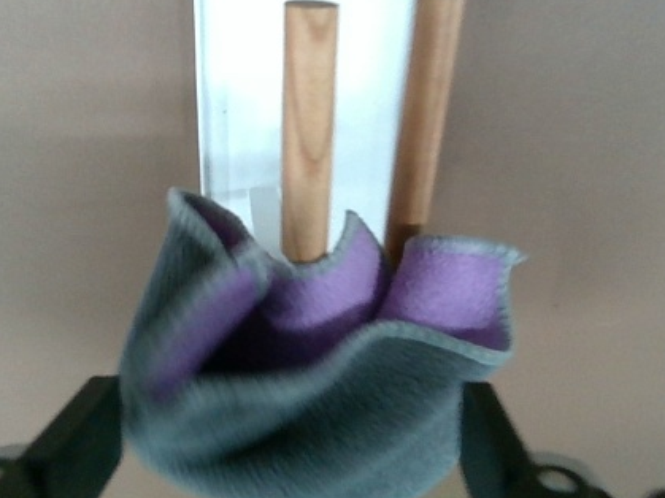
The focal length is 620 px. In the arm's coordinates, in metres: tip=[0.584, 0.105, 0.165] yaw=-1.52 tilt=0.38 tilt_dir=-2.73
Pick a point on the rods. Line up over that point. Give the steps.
Rods: at (310, 118)
Going straight down, the gripper lands at: (286, 366)
Gap right in the image ≈ 0.012 m
Gap up in the image ≈ 0.072 m
Image right, in the arm's axes = (cos(yaw), sin(yaw)) = (cos(-1.52), sin(-1.52)) = (0.051, -0.999)
Image up, in the arm's axes = (-sin(yaw), cos(yaw)) = (0.999, 0.051)
Move = gap right × image right + gap up × image up = 0.012 × (0.051, -0.999) + 0.072 × (0.999, 0.051) = (0.073, -0.008) m
Target = tip + move = (0.584, 0.105) + (0.073, -0.008) = (0.657, 0.097) m
Distance to move = √(0.073² + (-0.008)²) = 0.073 m
Lined up before moving (within 0.02 m)? 0.073 ≥ 0.02, so no
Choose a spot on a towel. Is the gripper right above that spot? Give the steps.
Towel: at (313, 417)
Going straight down, the gripper lands at: (286, 366)
Gap right in the image ≈ 0.006 m
Gap up in the image ≈ -0.017 m
Image right, in the arm's axes = (cos(yaw), sin(yaw)) = (cos(-1.52), sin(-1.52)) = (0.051, -0.999)
Image up, in the arm's axes = (-sin(yaw), cos(yaw)) = (0.999, 0.051)
Move = gap right × image right + gap up × image up = 0.006 × (0.051, -0.999) + (-0.017) × (0.999, 0.051) = (-0.017, -0.007) m
Target = tip + move = (0.584, 0.105) + (-0.017, -0.007) = (0.567, 0.098) m
Distance to move = √((-0.017)² + (-0.007)²) = 0.018 m
Lined up (within 0.02 m)? 0.018 < 0.02, so yes
